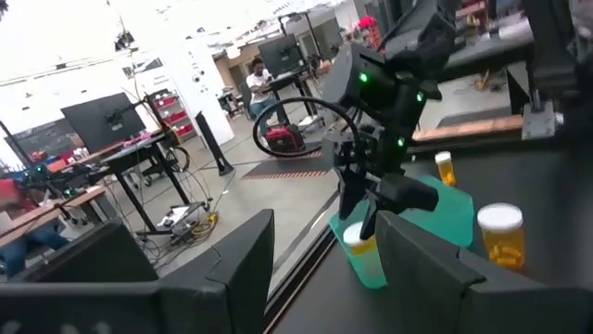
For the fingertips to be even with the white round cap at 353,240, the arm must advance 0.256 m.
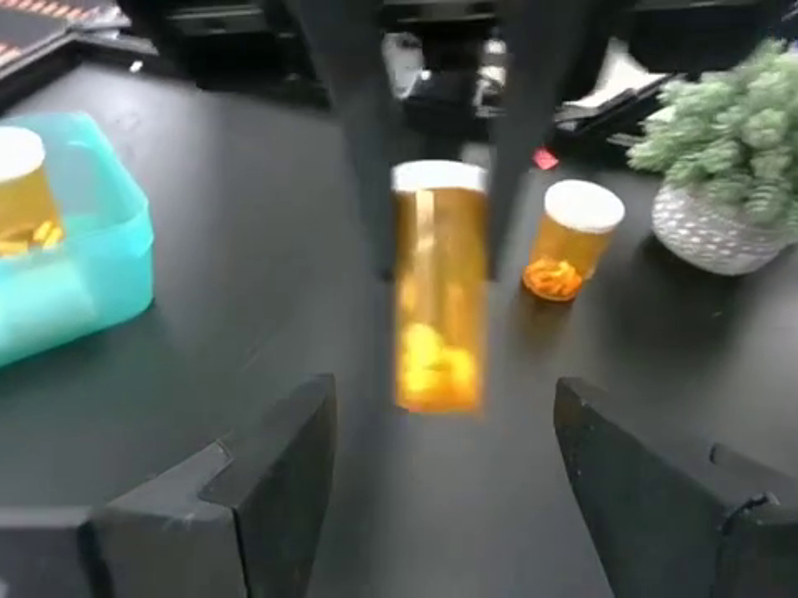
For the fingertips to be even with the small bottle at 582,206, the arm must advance 0.221 m.
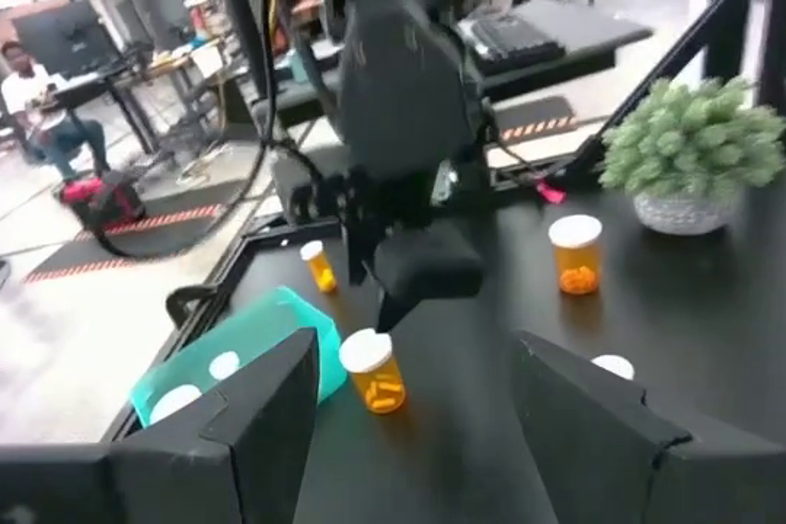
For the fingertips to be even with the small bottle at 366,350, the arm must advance 0.248 m.
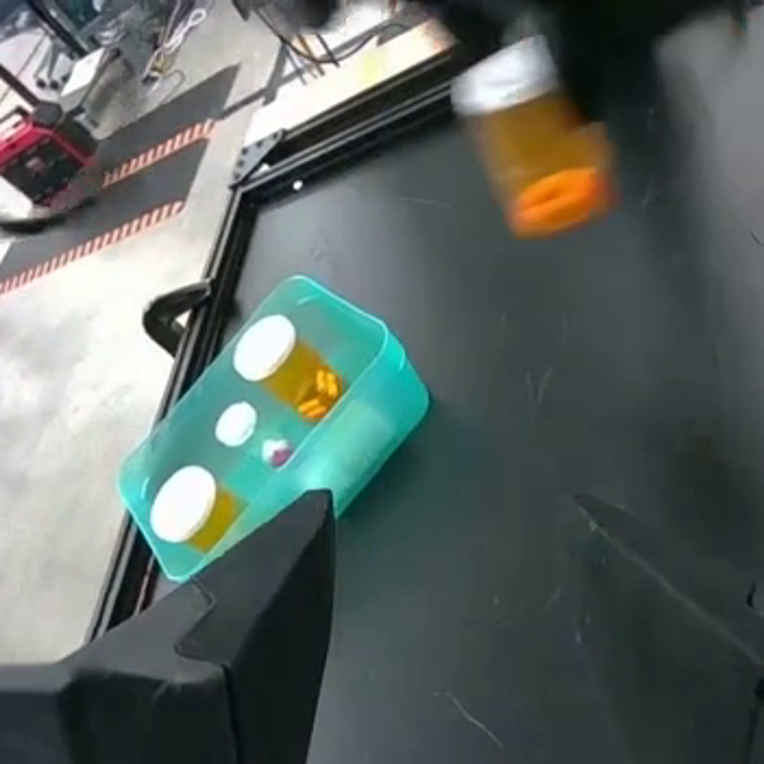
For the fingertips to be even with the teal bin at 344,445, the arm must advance 0.270 m.
